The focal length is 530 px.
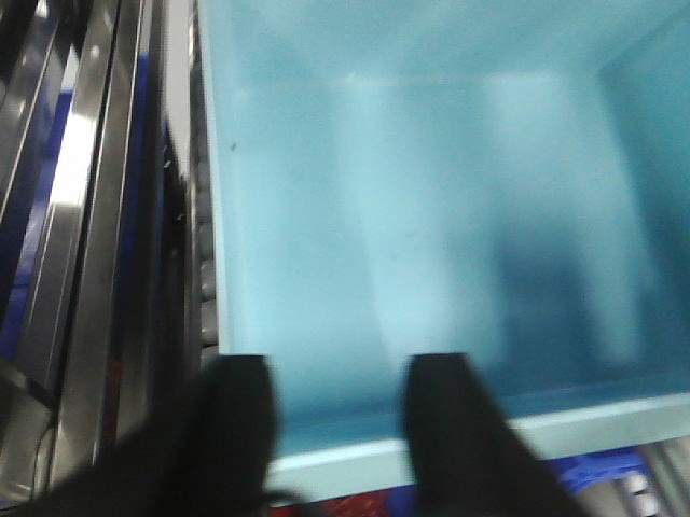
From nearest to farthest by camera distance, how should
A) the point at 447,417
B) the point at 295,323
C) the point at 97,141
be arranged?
1. the point at 447,417
2. the point at 295,323
3. the point at 97,141

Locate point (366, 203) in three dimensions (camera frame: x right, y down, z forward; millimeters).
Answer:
(21, -20, 341)

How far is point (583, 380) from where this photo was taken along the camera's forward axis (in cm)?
31.4

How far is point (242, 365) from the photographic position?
10.8 centimetres

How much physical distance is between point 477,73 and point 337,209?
146mm

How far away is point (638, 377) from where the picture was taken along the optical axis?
322 mm

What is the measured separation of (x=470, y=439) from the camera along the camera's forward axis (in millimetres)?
83

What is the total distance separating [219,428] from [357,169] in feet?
0.90

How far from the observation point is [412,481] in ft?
0.29

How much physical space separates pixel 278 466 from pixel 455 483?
0.392 feet

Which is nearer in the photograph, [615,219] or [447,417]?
[447,417]

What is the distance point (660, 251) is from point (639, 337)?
60 mm

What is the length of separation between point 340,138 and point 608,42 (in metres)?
0.20

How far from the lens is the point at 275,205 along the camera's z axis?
1.125ft

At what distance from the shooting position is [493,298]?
1.069ft

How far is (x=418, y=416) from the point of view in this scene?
9.7 cm

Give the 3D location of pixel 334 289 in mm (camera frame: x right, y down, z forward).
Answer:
(1, 33, 319)

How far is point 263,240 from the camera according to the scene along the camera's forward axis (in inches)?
13.16

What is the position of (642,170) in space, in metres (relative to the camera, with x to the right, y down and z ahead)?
(0.214, -0.045, 0.373)

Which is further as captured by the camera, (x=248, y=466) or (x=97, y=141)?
(x=97, y=141)

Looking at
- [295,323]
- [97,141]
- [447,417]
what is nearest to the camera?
[447,417]

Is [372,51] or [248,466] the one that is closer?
[248,466]

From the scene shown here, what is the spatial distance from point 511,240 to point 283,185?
151 mm
